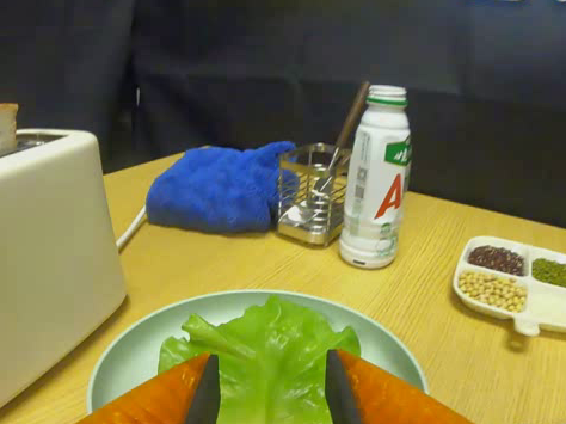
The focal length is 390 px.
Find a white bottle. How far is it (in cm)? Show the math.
Location: (376, 179)
Edge pixels: (348, 173), (406, 181)
Size in pixels = √((406 - 348)² + (181 - 173)²) = 59 px
Actual size ≈ 5.7 cm
Depth = focal length × actual size / size in pixels = 390 × 5.7 / 59 = 37.7 cm
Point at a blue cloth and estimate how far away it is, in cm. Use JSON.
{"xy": [217, 186], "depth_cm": 45.8}
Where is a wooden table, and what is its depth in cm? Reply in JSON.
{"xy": [516, 368], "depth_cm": 22.0}
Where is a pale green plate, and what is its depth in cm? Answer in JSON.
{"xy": [122, 368], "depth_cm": 20.6}
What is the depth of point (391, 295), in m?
0.34
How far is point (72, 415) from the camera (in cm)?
18.5
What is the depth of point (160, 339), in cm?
24.3
